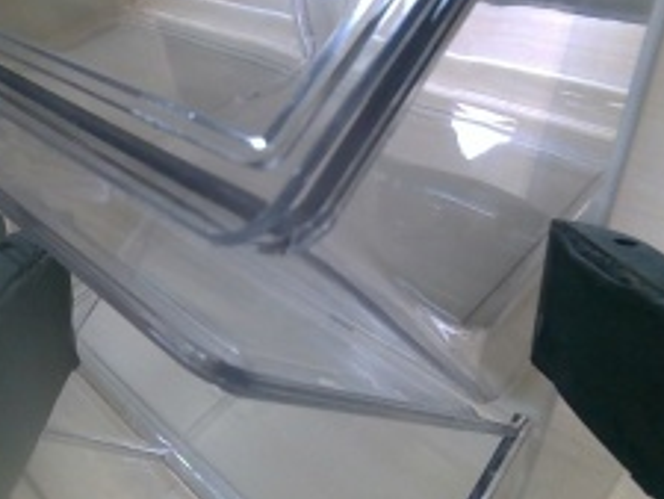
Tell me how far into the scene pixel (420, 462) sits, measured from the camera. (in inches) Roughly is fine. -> 10 in.
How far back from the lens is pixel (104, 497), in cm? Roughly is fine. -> 26 cm.
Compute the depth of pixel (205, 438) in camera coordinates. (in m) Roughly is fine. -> 0.28 m.
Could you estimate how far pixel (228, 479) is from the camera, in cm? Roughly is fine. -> 26 cm.
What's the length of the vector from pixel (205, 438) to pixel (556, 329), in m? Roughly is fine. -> 0.21 m.
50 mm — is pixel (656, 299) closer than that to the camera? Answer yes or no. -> No.
